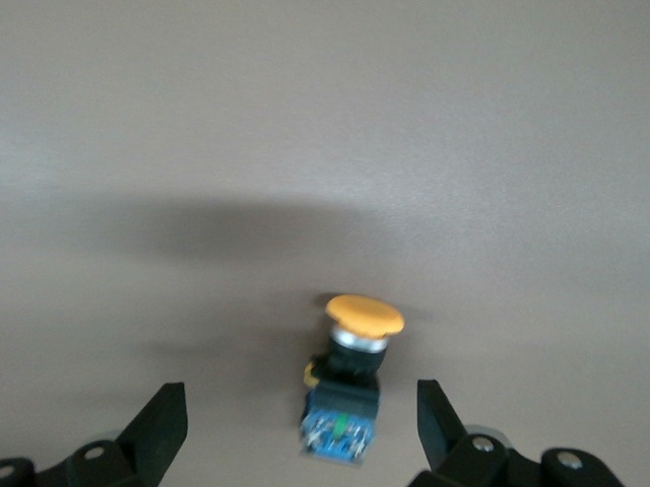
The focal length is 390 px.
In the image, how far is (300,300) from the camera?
0.216 meters

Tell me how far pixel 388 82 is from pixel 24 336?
240 mm

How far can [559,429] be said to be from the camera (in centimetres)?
22.6

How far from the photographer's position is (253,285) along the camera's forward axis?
0.214 m

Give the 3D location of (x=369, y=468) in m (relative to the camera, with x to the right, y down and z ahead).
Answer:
(0.024, 0.130, 0.227)

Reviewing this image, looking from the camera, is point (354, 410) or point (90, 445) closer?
point (90, 445)

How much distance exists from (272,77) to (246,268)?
4.00 inches

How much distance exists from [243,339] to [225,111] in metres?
0.123

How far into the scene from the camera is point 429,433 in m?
0.131

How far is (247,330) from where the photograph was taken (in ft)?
0.711

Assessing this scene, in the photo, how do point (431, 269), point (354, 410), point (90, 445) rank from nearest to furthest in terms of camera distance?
point (90, 445) < point (354, 410) < point (431, 269)

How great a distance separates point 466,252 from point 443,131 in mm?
67

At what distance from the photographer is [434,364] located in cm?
22.1

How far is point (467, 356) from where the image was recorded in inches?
8.70

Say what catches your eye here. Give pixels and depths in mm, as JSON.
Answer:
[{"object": "button", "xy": [351, 380], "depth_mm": 196}]

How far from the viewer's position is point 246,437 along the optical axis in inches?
8.75

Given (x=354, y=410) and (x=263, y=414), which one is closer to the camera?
(x=354, y=410)

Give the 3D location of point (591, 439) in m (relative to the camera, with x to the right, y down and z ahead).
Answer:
(0.154, 0.114, 0.227)
